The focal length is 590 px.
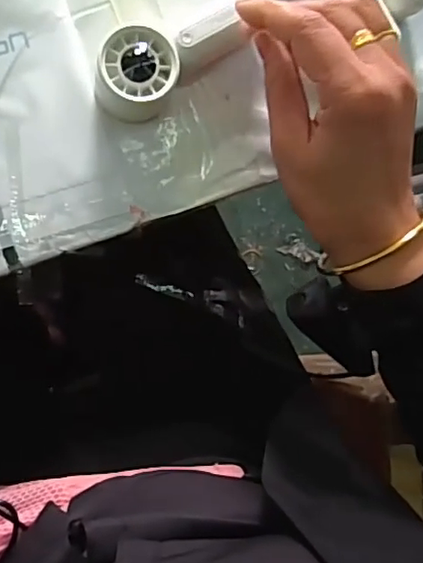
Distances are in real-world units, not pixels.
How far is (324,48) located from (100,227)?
0.159m

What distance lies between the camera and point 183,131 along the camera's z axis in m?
0.372

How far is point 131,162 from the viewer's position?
360 millimetres

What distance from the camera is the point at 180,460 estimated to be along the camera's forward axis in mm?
415

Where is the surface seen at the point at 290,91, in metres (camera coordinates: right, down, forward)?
(0.041, -0.101, 0.317)

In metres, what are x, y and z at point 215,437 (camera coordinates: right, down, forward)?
(0.002, 0.118, 0.441)

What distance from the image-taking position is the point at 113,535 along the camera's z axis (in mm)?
300

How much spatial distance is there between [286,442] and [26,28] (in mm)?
302

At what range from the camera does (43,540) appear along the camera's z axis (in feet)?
1.078

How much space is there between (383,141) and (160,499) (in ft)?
0.755

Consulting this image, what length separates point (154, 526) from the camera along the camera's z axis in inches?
12.11

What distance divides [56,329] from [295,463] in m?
0.255

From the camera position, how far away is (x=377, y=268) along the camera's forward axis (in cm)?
32.2

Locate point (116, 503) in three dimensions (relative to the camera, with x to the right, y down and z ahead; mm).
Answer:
(-56, 129, 335)

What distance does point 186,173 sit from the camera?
0.371m

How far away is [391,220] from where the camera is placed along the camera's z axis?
0.309m
